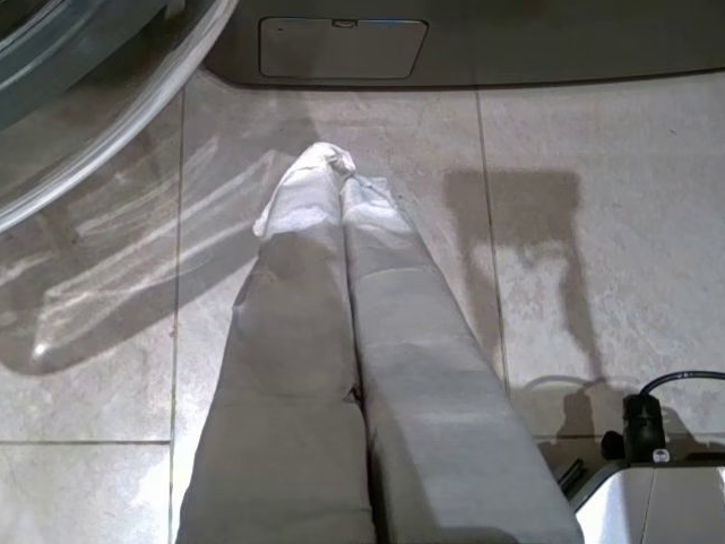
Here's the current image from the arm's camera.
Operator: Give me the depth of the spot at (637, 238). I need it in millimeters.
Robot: 834 mm
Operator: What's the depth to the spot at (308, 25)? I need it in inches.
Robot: 27.5 in
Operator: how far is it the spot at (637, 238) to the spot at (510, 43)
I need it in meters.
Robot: 0.253 m
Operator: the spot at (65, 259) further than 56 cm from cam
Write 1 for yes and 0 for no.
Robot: 1
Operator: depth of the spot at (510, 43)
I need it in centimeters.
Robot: 75.7 cm
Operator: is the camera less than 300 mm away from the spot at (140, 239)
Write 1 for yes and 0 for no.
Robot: 0
